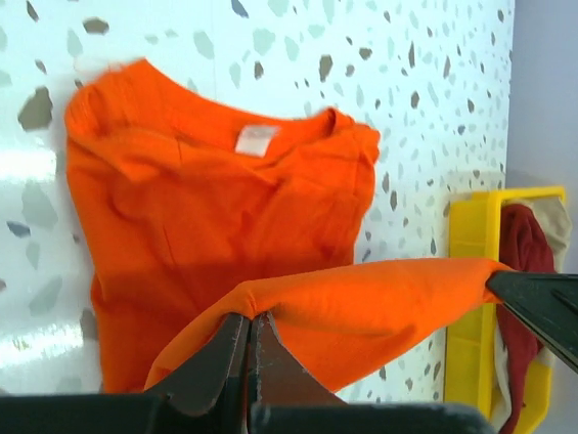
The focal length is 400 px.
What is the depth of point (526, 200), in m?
0.553
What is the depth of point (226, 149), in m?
0.275
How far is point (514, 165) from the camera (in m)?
0.636
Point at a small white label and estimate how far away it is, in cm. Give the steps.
Location: (254, 138)
Endpoints: (253, 155), (259, 125)
Span in pixels = √((259 − 253)² + (155 − 125)²) = 31 px
Physical span ≈ 2.2 cm
Distance from the camera = focal length × physical span ÷ span in pixels = 400 × 2.2 ÷ 31 = 28.4 cm
